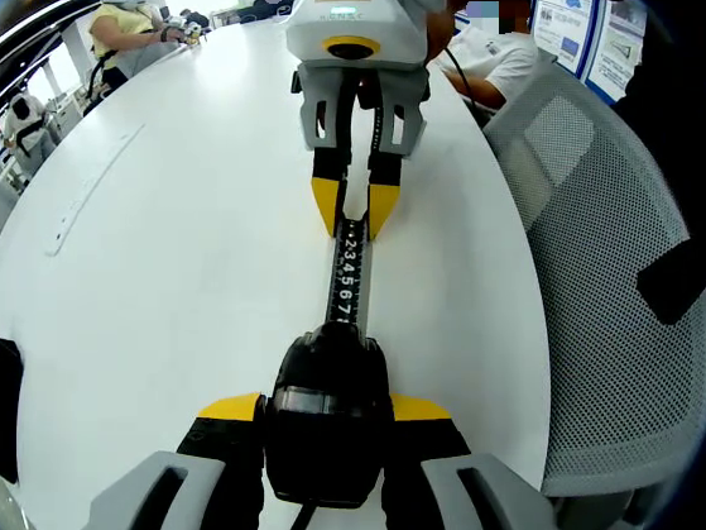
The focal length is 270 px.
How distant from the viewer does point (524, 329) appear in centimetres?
18.8

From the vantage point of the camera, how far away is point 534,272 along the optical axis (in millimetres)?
213

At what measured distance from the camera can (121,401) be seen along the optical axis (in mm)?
140

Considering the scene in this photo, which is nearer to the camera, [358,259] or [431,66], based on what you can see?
[358,259]

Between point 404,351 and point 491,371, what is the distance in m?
0.073

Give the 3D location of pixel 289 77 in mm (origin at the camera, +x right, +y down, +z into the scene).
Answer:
(-110, -352, 400)

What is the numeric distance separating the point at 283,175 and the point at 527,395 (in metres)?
0.305

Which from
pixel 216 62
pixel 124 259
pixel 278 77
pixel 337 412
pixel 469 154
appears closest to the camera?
pixel 337 412

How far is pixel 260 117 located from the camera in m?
0.322

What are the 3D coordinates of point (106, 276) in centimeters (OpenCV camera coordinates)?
(-26.0, 0.9, 19.3)

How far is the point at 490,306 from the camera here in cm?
19.7

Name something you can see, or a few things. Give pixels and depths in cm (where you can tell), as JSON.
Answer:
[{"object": "grey mesh chair", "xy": [605, 306]}, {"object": "case", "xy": [327, 407], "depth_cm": 7.7}]

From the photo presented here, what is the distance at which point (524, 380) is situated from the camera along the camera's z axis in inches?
6.61

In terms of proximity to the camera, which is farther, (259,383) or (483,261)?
(483,261)

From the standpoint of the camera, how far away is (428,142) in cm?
29.4

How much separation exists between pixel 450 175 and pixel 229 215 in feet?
0.760

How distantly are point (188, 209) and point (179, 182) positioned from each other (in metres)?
0.055

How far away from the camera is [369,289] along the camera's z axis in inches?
7.89
